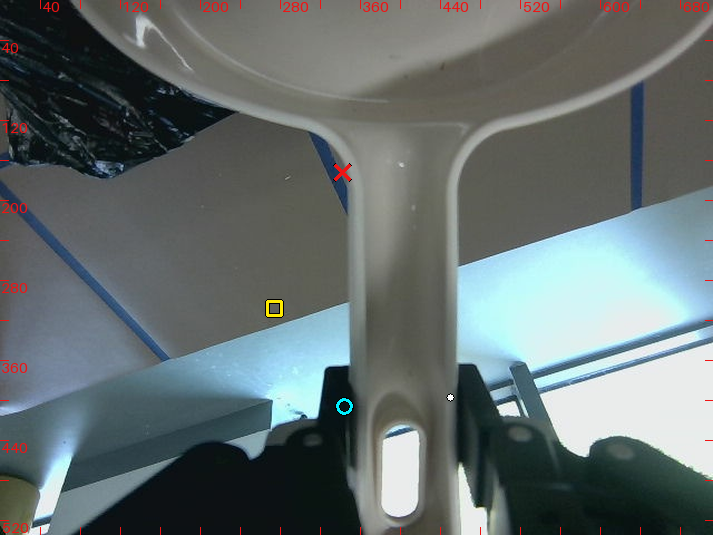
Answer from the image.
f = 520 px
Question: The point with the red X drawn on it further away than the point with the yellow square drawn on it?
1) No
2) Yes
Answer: 1) No

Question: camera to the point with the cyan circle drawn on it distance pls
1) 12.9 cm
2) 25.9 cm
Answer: 1) 12.9 cm

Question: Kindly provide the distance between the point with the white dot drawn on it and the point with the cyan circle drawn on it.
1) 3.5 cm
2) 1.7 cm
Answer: 1) 3.5 cm

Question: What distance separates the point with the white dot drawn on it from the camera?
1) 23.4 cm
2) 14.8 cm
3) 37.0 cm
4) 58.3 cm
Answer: 2) 14.8 cm

